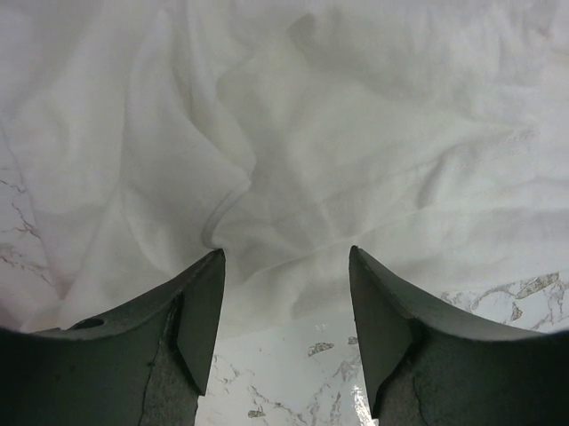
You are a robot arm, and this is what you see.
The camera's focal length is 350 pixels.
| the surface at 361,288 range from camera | 12.5 centimetres. |
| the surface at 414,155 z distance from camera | 17.2 centimetres. |
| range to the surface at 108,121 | 16.7 centimetres. |
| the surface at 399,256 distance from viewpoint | 18.6 centimetres. |
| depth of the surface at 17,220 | 18.2 centimetres. |
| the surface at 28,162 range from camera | 17.4 centimetres. |
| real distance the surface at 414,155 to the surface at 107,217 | 16.0 centimetres. |
